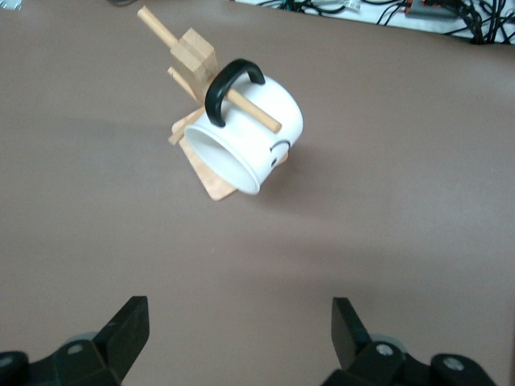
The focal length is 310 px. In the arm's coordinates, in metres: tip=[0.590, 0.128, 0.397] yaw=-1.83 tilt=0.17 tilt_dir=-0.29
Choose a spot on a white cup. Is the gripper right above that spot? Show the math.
White cup: pixel (242, 150)
Where the gripper would land: (254, 248)
Offset right in the image ≈ -0.003 m
Offset up in the image ≈ 0.111 m
Image right, in the arm's axes = (cos(yaw), sin(yaw)) = (cos(-1.83), sin(-1.83)) = (-0.256, -0.967)
Image up, in the arm's axes = (-sin(yaw), cos(yaw)) = (0.967, -0.256)
Move = offset right · image right + offset up · image up = -0.003 · (-0.256, -0.967) + 0.111 · (0.967, -0.256) = (0.108, -0.026) m
New position = tip + move = (0.590, 0.128) + (0.108, -0.026) = (0.698, 0.102) m
Distance to move = √(0.108² + (-0.026)²) = 0.111 m
Lined up (within 0.02 m)? 0.111 ≥ 0.02, so no
